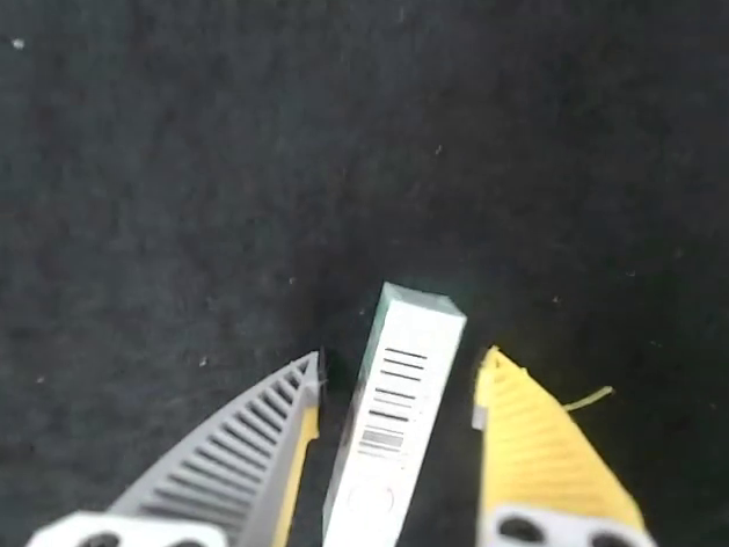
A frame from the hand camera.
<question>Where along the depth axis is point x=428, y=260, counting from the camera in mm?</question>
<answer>145</answer>
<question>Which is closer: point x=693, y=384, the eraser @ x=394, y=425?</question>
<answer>eraser @ x=394, y=425</answer>
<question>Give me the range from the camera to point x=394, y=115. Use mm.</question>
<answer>142</answer>
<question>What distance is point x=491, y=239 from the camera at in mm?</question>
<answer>145</answer>
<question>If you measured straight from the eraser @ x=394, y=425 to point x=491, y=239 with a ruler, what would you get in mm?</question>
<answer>57</answer>
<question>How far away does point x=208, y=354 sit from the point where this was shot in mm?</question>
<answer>143</answer>
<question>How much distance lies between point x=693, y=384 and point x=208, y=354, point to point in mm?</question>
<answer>138</answer>
